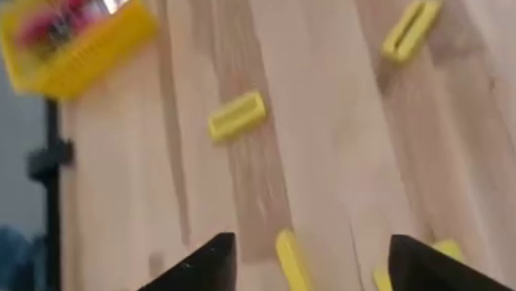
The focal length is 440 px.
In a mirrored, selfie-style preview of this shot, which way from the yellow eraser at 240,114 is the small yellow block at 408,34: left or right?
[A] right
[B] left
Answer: [B]
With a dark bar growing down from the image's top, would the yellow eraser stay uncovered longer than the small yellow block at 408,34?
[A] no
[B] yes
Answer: [B]
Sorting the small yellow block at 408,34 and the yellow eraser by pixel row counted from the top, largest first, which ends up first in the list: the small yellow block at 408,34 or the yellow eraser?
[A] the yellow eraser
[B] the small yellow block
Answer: [A]
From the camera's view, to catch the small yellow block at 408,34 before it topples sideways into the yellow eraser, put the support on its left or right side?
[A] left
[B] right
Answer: [A]
